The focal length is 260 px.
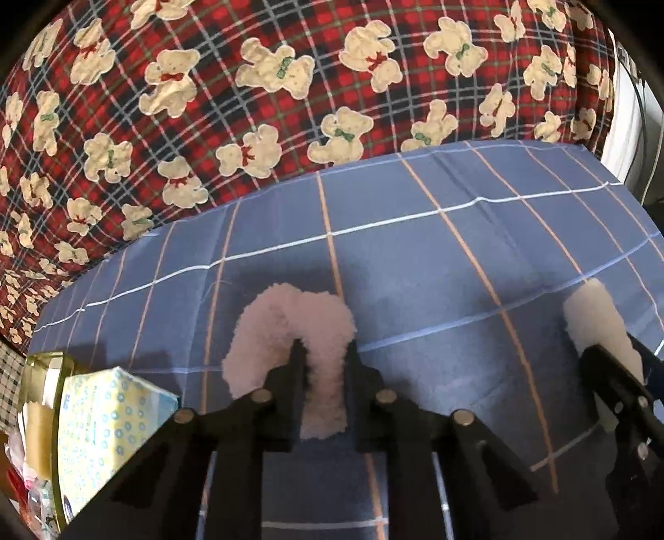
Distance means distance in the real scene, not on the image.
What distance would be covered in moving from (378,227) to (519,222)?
0.387ft

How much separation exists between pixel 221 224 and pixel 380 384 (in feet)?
0.715

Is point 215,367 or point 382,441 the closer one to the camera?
point 382,441

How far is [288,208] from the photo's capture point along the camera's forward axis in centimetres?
22.4

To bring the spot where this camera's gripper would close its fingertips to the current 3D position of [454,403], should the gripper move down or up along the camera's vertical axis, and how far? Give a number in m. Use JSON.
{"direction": "down", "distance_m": 0.022}

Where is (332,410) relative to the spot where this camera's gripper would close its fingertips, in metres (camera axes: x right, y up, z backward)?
(0.004, -0.021, 0.029)

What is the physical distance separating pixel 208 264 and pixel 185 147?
130 millimetres

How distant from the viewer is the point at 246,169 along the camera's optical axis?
248 mm

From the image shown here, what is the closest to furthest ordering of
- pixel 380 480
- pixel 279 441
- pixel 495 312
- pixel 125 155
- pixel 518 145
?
pixel 279 441, pixel 380 480, pixel 495 312, pixel 125 155, pixel 518 145

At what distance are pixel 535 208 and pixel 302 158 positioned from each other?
239mm

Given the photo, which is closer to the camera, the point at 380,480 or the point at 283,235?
the point at 380,480

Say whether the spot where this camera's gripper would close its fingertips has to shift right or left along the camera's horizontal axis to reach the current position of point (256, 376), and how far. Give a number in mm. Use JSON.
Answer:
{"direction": "left", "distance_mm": 32}

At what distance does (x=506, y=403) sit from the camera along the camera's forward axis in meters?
0.090

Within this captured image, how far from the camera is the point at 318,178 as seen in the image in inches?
9.65

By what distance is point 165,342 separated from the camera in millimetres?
164

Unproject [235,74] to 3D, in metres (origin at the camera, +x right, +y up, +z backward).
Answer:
(-0.080, 0.188, -0.160)

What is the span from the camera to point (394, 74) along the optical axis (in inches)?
7.06

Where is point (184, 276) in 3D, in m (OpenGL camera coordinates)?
(-0.127, 0.007, -0.204)

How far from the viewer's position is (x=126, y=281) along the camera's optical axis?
0.758 ft

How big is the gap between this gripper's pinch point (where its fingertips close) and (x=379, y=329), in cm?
3.2

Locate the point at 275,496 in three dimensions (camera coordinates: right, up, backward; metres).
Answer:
(-0.024, -0.103, -0.090)

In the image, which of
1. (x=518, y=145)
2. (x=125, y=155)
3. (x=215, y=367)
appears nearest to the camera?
(x=215, y=367)

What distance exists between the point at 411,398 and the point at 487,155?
0.846 ft

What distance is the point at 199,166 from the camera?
22.9cm

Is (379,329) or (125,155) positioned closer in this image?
(379,329)

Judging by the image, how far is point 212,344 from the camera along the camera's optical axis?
5.98 inches

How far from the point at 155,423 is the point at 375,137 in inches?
12.20
